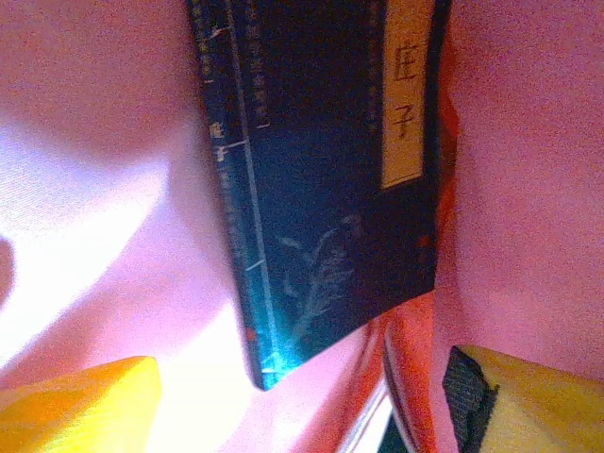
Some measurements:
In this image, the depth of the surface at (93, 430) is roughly 6.6 centimeters.
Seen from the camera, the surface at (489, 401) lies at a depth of 7.3 centimeters.
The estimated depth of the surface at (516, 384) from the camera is 6.9 centimeters.
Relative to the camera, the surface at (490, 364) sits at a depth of 7.8 centimeters.
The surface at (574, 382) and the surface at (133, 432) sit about 9.1 centimeters from each other.
